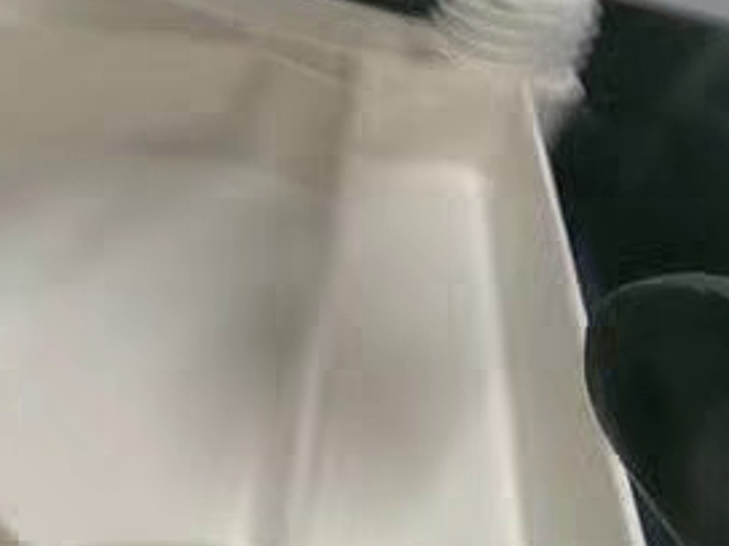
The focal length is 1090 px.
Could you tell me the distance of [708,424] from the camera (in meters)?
0.089

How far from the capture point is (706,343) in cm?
9.2

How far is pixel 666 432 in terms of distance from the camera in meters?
0.095

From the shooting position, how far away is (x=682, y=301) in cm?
9.7
